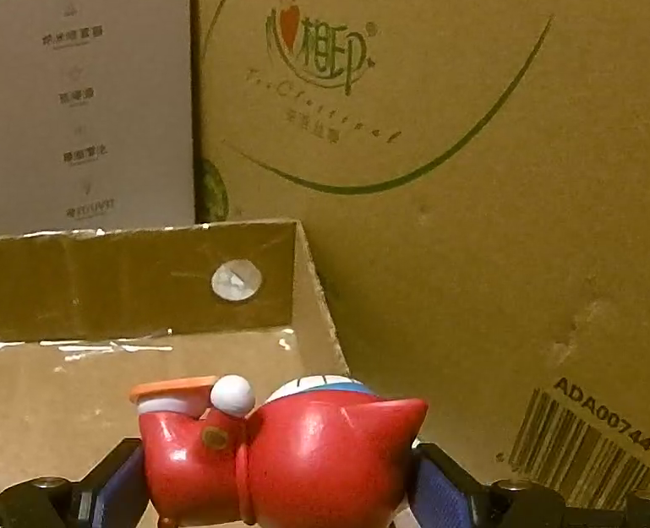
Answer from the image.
further back: point (620, 120) or point (619, 522): point (620, 120)
estimated depth of point (570, 100): 16.5 cm
proximity winner point (52, 438) vs point (300, 390): point (300, 390)
point (645, 159) range from camera: 15.2 cm
camera-to-point (321, 408) distance: 12.2 cm
point (645, 159)–point (570, 100) distance: 2.7 cm
